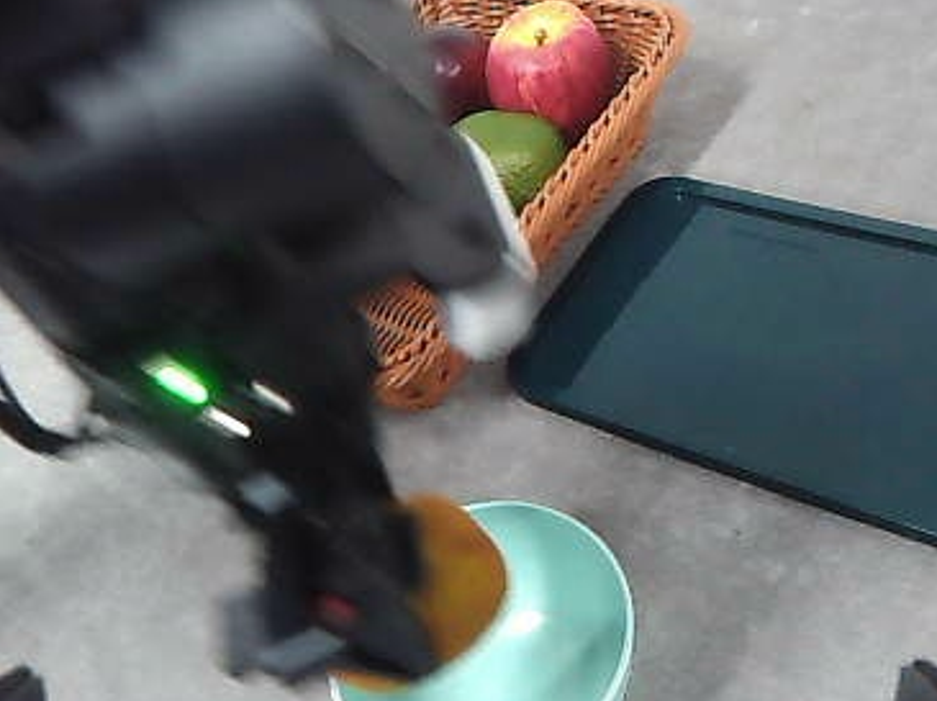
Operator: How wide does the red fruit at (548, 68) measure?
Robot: The physical width of the red fruit at (548, 68) comes out to 7.0 centimeters.
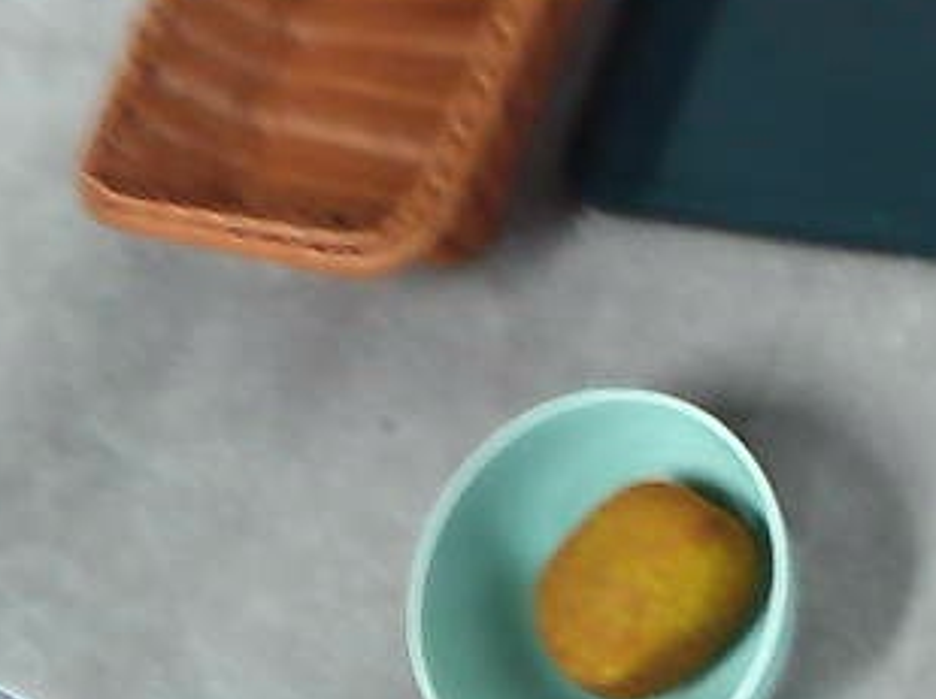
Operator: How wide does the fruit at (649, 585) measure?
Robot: The physical width of the fruit at (649, 585) comes out to 6.8 centimeters.
